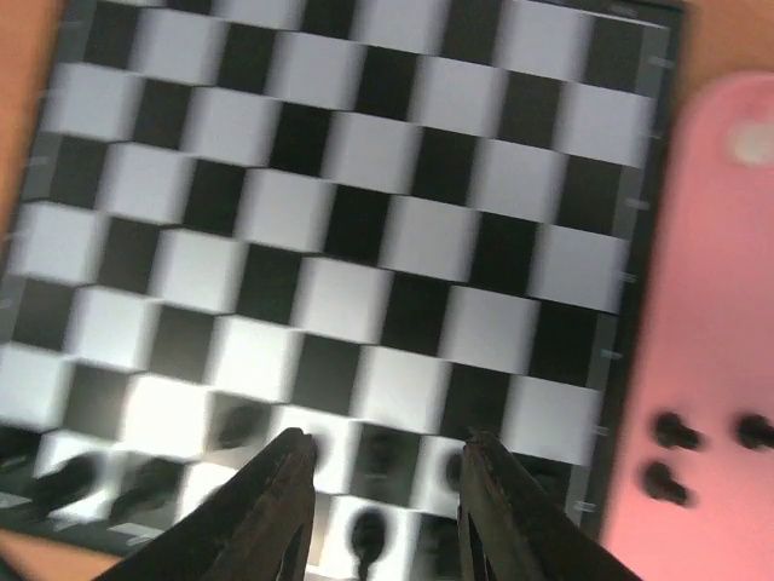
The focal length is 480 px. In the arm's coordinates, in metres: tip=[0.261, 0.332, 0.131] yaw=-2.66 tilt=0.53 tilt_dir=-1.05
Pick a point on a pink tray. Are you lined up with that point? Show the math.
Pink tray: at (705, 357)
Going straight down, the gripper lands at: (399, 391)
Gap right in the image ≈ 0.136 m
Gap up in the image ≈ 0.014 m
Image right, in the arm's axes = (cos(yaw), sin(yaw)) = (cos(-2.66), sin(-2.66)) = (-0.886, -0.463)
Image up, in the arm's axes = (-sin(yaw), cos(yaw)) = (0.463, -0.886)
Move = gap right × image right + gap up × image up = 0.136 × (-0.886, -0.463) + 0.014 × (0.463, -0.886) = (-0.114, -0.075) m
Target = tip + move = (0.261, 0.332) + (-0.114, -0.075) = (0.147, 0.257) m
Distance to move = √((-0.114)² + (-0.075)²) = 0.136 m
Lined up (within 0.02 m)? 0.136 ≥ 0.02, so no
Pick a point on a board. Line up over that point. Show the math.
Board: at (347, 218)
Going straight down, the gripper lands at: (399, 391)
Gap right in the image ≈ -0.023 m
Gap up in the image ≈ 0.073 m
Image right, in the arm's axes = (cos(yaw), sin(yaw)) = (cos(-2.66), sin(-2.66)) = (-0.886, -0.463)
Image up, in the arm's axes = (-sin(yaw), cos(yaw)) = (0.463, -0.886)
Move = gap right × image right + gap up × image up = -0.023 × (-0.886, -0.463) + 0.073 × (0.463, -0.886) = (0.054, -0.054) m
Target = tip + move = (0.261, 0.332) + (0.054, -0.054) = (0.315, 0.278) m
Distance to move = √(0.054² + (-0.054)²) = 0.076 m
Lined up already (within 0.02 m)? 0.076 ≥ 0.02, so no
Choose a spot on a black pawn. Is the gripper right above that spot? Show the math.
Black pawn: at (673, 435)
Going straight down, the gripper lands at: (399, 391)
Gap right in the image ≈ 0.115 m
Gap up in the image ≈ -0.018 m
Image right, in the arm's axes = (cos(yaw), sin(yaw)) = (cos(-2.66), sin(-2.66)) = (-0.886, -0.463)
Image up, in the arm's axes = (-sin(yaw), cos(yaw)) = (0.463, -0.886)
Move = gap right × image right + gap up × image up = 0.115 × (-0.886, -0.463) + (-0.018) × (0.463, -0.886) = (-0.110, -0.037) m
Target = tip + move = (0.261, 0.332) + (-0.110, -0.037) = (0.151, 0.295) m
Distance to move = √((-0.110)² + (-0.037)²) = 0.116 m
Lined up (within 0.02 m)? 0.116 ≥ 0.02, so no
